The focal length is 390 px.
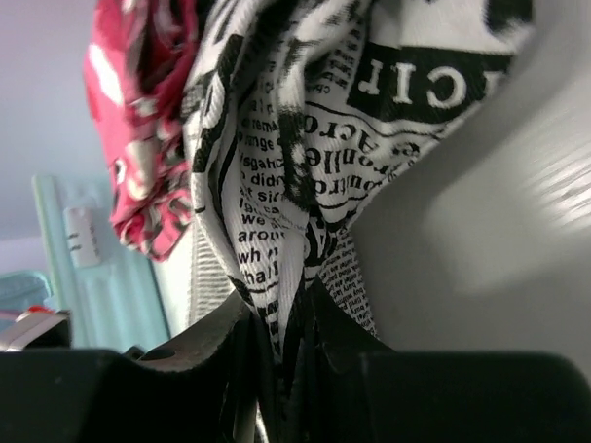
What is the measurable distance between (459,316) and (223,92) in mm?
104

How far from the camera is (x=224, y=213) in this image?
0.341 feet

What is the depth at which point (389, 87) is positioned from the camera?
120mm

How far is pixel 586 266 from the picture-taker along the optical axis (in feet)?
0.314

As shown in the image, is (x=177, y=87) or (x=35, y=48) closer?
(x=177, y=87)

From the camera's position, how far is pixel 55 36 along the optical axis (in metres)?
0.521

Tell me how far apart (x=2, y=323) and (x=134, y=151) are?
70.0 cm

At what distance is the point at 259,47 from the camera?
115 mm

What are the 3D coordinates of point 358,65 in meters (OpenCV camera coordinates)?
(0.019, -0.048, 0.119)

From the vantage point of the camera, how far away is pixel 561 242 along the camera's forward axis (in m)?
0.100

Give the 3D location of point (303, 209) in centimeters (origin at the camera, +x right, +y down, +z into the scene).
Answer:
(0.2, -0.3, 11.0)

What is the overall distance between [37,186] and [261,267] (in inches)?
20.86

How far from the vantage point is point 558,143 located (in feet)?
0.326

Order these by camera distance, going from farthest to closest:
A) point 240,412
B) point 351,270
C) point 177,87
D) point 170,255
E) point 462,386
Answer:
point 170,255 → point 177,87 → point 351,270 → point 240,412 → point 462,386

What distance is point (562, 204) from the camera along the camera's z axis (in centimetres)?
10.0

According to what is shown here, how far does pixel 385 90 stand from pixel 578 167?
0.057 metres

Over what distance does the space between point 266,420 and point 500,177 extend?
0.317 ft

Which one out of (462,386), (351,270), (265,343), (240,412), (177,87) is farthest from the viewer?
(177,87)

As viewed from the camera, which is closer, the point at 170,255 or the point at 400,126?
the point at 400,126

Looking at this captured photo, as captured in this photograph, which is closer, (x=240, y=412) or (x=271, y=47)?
(x=240, y=412)

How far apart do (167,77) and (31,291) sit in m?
0.775

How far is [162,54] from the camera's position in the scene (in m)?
0.255

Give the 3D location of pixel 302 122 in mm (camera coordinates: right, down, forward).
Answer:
(2, -27, 107)
